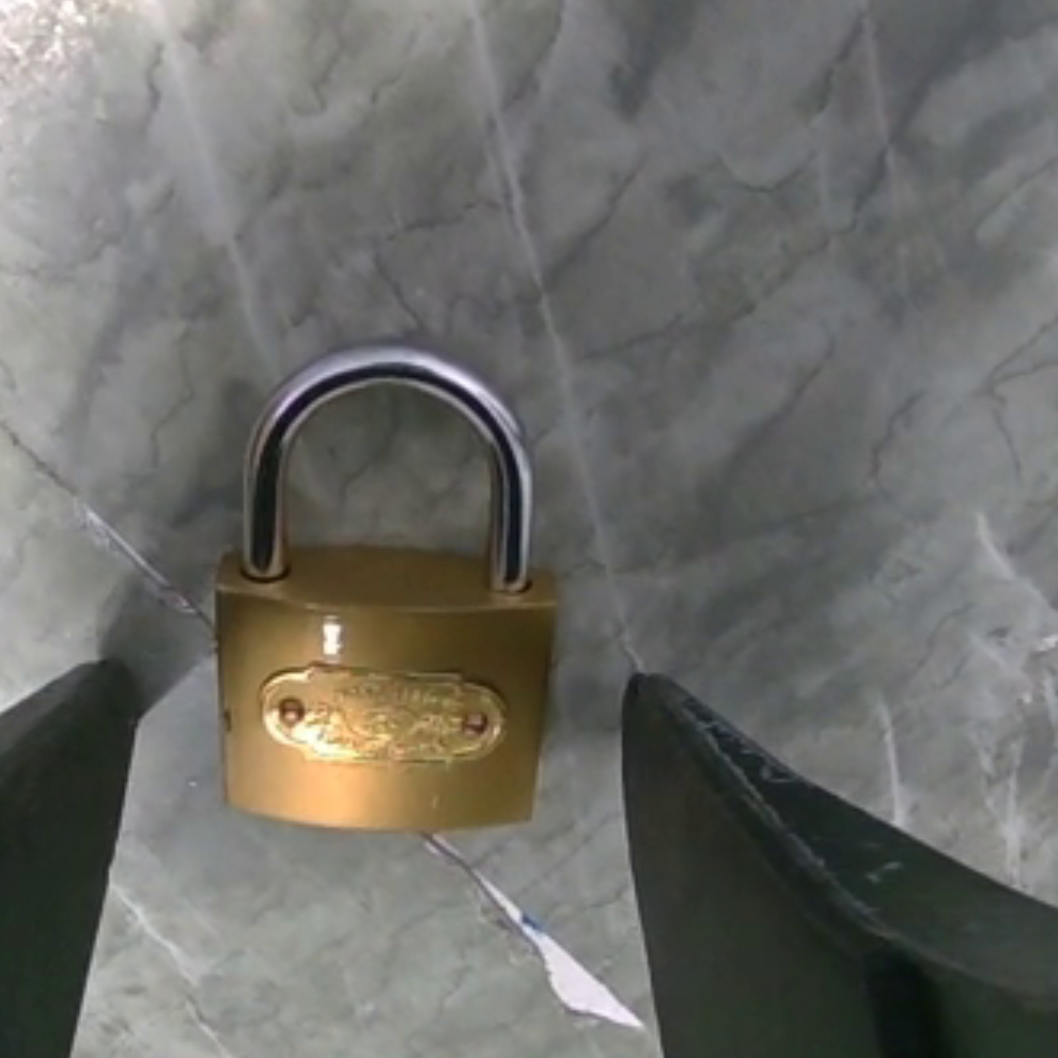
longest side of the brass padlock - 2.2in
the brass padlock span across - 1.4in
